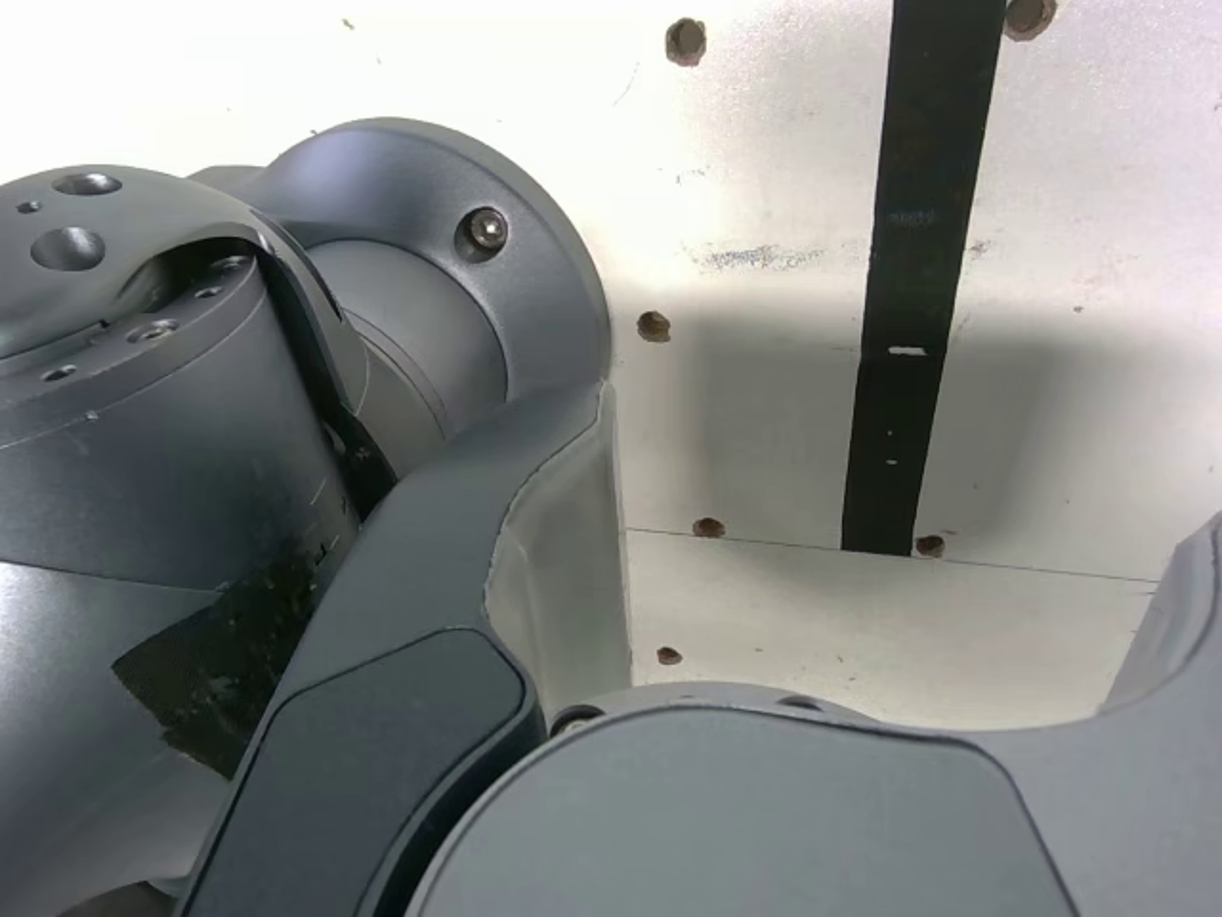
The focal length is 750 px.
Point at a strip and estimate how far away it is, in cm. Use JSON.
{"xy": [917, 289], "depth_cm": 17.2}
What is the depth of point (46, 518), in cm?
8.8
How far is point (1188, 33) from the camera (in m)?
0.133
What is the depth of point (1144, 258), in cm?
15.6
